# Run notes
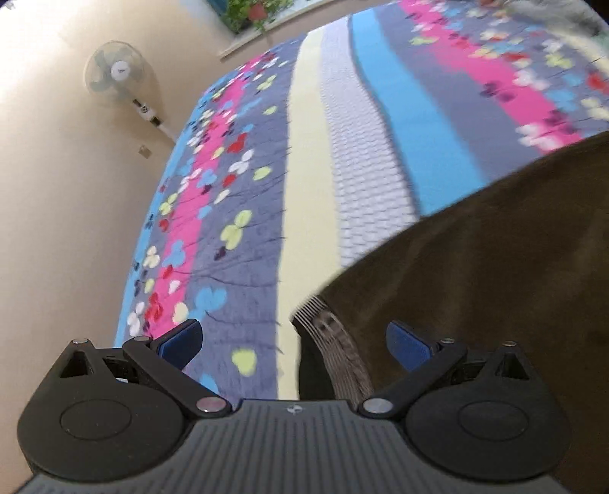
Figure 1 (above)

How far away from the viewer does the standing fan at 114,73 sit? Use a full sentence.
The camera is separated from the standing fan at 114,73 by 112.6 centimeters.

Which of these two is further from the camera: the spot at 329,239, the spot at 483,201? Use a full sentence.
Of the spot at 329,239 and the spot at 483,201, the one sitting further away is the spot at 329,239.

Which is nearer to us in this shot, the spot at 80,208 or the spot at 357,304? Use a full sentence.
In this photo, of the spot at 80,208 and the spot at 357,304, the one closer to the camera is the spot at 357,304.

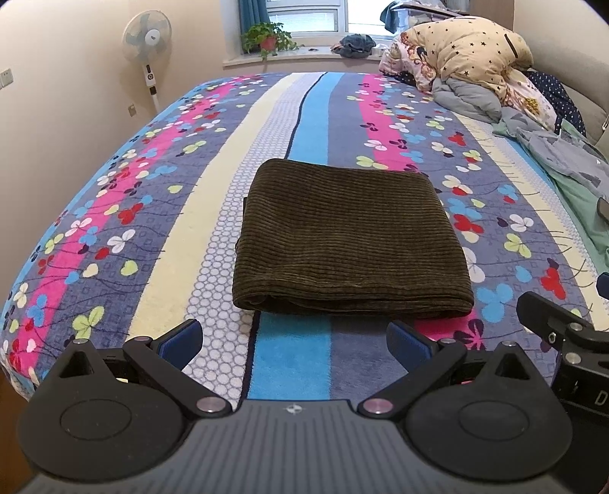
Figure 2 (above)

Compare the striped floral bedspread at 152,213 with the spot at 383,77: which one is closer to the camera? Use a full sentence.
Between the striped floral bedspread at 152,213 and the spot at 383,77, the one closer to the camera is the striped floral bedspread at 152,213.

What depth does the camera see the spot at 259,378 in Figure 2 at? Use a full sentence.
The estimated depth of the spot at 259,378 in Figure 2 from the camera is 31.6 centimeters.

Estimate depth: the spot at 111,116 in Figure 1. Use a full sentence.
The range from the camera to the spot at 111,116 in Figure 1 is 140.5 centimeters.

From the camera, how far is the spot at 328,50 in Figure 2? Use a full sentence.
From where the picture was taken, the spot at 328,50 in Figure 2 is about 185.5 centimeters away.

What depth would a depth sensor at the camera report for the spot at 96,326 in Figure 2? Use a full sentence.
Seen from the camera, the spot at 96,326 in Figure 2 lies at a depth of 36.3 centimeters.

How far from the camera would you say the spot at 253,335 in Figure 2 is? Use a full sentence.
The spot at 253,335 in Figure 2 is at a depth of 35.3 centimeters.

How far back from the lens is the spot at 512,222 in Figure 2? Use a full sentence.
The camera sees the spot at 512,222 in Figure 2 at a depth of 48.9 centimeters.

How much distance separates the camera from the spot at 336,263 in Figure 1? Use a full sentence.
From where the picture was taken, the spot at 336,263 in Figure 1 is about 34.1 centimeters away.

